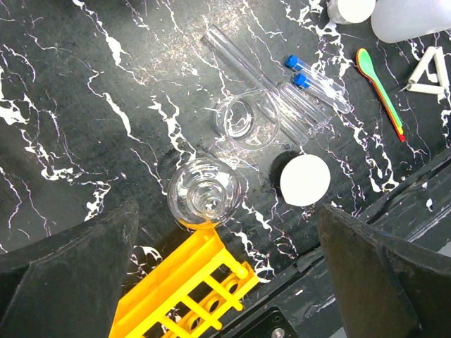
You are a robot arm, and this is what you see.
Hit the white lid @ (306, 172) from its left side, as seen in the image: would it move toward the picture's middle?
no
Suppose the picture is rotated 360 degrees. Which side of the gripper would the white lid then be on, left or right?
right
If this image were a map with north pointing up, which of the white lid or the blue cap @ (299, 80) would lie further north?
the blue cap
